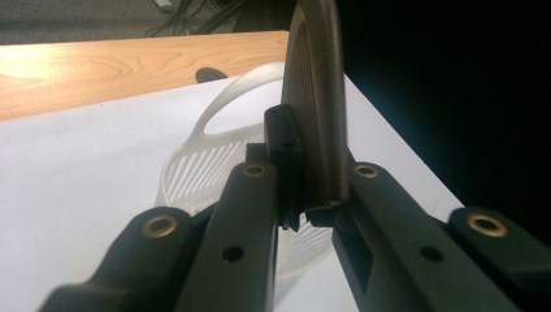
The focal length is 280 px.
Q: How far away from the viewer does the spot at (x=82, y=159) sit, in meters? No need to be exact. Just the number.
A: 0.21
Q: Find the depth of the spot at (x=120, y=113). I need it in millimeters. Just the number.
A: 251
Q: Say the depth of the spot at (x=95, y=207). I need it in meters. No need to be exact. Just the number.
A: 0.20
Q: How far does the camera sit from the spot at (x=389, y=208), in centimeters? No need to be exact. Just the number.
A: 7
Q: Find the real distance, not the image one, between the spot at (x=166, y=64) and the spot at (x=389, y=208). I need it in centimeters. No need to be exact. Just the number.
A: 34
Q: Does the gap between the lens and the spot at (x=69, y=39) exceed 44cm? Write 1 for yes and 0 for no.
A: 1
